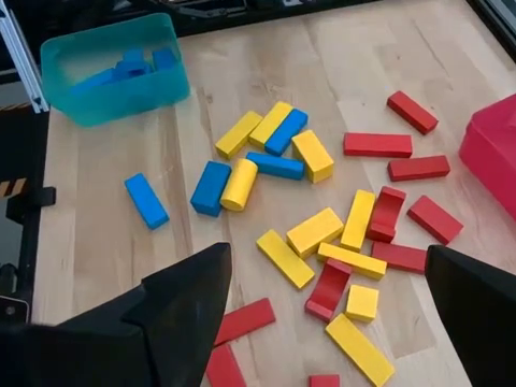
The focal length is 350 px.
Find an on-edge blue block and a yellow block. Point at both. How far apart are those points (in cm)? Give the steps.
On-edge blue block: pixel (281, 167), depth ~ 44.3 cm
Yellow block: pixel (290, 263), depth ~ 39.5 cm
Gap in the image plane ~ 11.4 cm
Depth gap = 44.3 - 39.5 = 4.8 cm
Straight-line distance = sqrt(gap in the image plane**2 + depth gap**2) = sqrt(11.4**2 + 4.8**2) = 12.4 cm
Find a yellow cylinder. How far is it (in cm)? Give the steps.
Pixel: (240, 183)
Edge pixels: (230, 210), (248, 160)
Apparent span = sqrt((248 - 230)**2 + (210 - 160)**2) = 53 px
Physical span ~ 6.6 cm
Depth = focal length * physical span / apparent span = 350 * 6.6 / 53 = 43.6 cm
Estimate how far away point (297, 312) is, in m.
0.384
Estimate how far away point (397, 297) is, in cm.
39.0
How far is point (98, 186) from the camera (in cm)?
46.1
